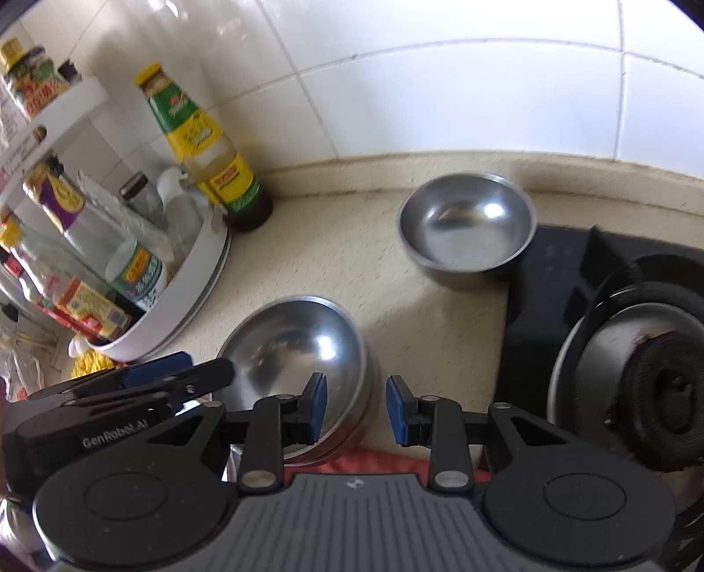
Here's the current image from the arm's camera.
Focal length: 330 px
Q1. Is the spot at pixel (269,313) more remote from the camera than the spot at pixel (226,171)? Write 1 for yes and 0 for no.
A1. 0

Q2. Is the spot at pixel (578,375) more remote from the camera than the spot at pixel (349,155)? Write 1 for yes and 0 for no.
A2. 0

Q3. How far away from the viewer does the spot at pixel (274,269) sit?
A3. ~14.7 in.

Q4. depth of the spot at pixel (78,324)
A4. ~13.1 in.

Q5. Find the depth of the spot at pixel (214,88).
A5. ~12.4 in.

